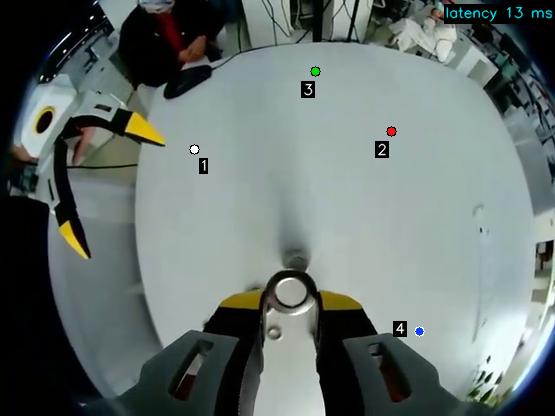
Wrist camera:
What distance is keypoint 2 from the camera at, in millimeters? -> 225
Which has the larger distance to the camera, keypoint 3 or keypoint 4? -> keypoint 3
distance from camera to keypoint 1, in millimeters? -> 239
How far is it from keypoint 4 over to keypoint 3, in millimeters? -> 459
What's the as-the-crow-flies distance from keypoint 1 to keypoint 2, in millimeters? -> 299
